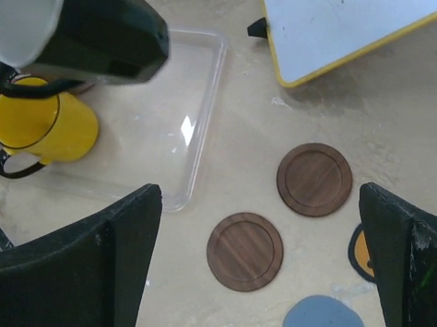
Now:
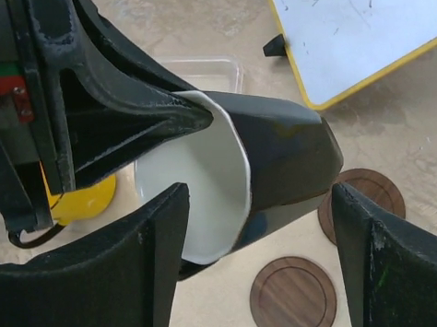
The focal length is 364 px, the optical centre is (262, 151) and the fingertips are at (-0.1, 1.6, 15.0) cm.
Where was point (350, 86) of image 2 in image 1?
[319, 68]
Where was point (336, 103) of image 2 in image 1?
[304, 83]
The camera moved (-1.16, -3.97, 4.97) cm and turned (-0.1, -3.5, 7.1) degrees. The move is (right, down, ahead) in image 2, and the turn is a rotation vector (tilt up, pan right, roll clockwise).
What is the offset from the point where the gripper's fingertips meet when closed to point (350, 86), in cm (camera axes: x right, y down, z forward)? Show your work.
In image 1: (319, 68)
Lens distortion: small
Corrected for the turn = (319, 68) rotated by (0.1, 3.5, -7.1) degrees = (331, 59)
Shift in y = 59 - 86 = -27 px
Pixels from centre = 59 - 151 = -92 px
Depth = (focal length * move down - pixels from centre * move ahead) / shift = (364 * (-3.97) - (-92) * 4.97) / (-27) = (-1445.08 - (-457.24)) / (-27) = -987.84 / (-27) = 36.6 cm
Right of the camera = (x - centre x) * depth / focal length = (350 - 262) * 36.6 / 364 = 8.8 cm
Down from the camera = (y - centre y) * depth / focal length = (86 - 151) * 36.6 / 364 = -6.5 cm
From the fingertips = (right, down, depth) - fingertips = (8.8, -6.5, 36.6) - (-0.1, 1.6, 15.0) = (8.9, -8.1, 21.6) cm
Would closing now pinch that exact spot? no
